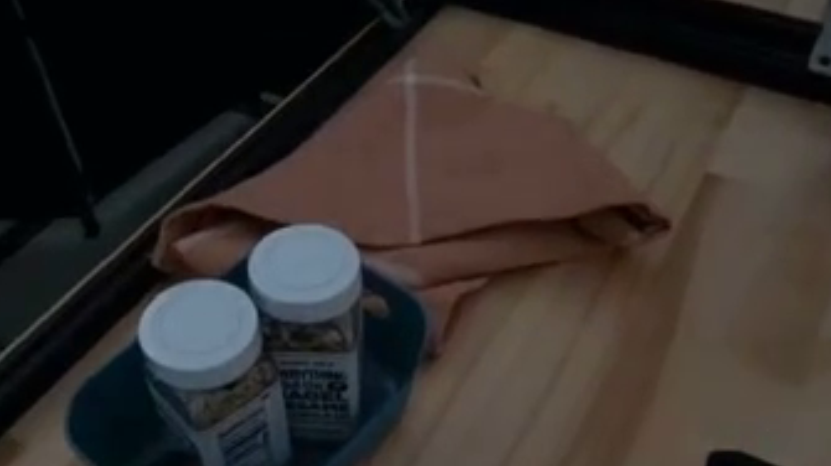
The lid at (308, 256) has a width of 4.4 centimetres.
